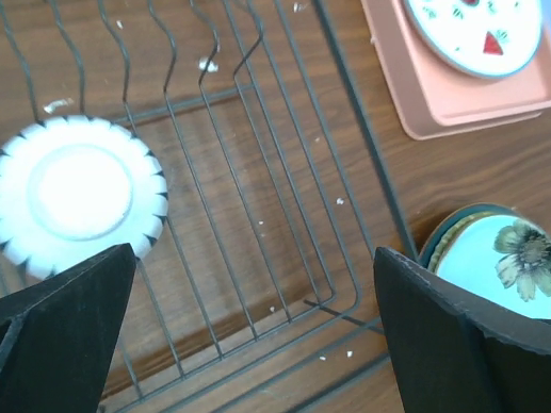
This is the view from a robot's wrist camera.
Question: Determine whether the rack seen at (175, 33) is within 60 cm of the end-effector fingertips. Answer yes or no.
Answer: yes

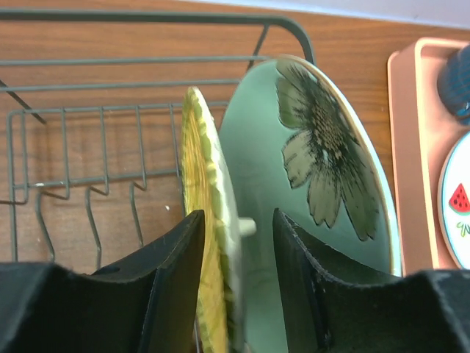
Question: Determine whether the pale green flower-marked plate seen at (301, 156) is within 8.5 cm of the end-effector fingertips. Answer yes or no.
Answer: yes

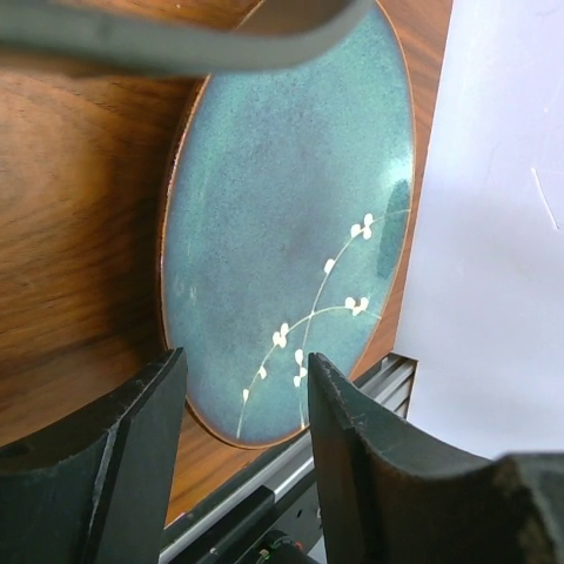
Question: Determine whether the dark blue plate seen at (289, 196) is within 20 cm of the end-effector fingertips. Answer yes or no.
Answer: yes

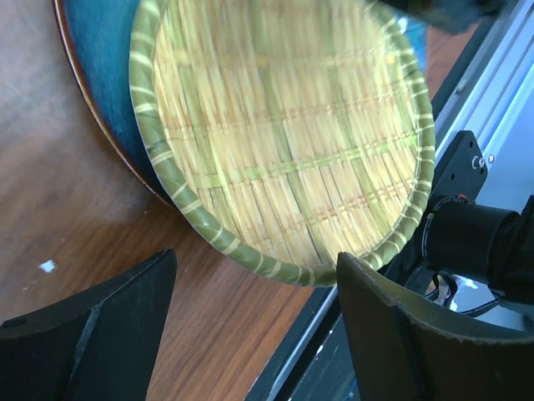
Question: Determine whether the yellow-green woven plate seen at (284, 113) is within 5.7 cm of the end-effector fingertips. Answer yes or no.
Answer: no

